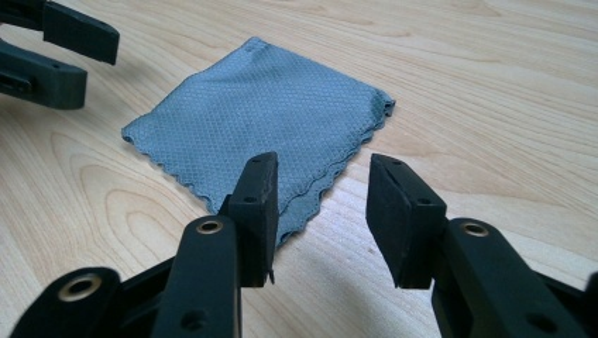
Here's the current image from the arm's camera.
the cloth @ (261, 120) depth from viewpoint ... 19 centimeters.
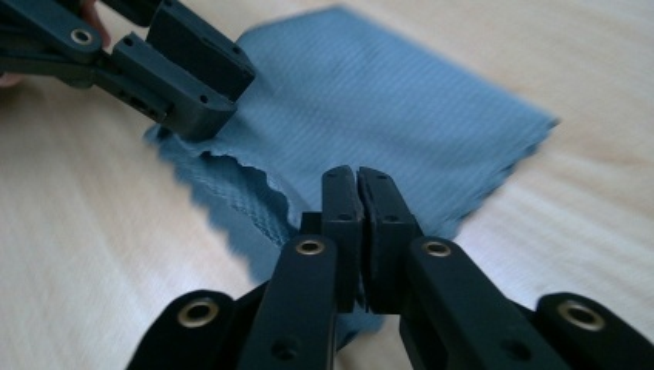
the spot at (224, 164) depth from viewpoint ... 13 centimeters.
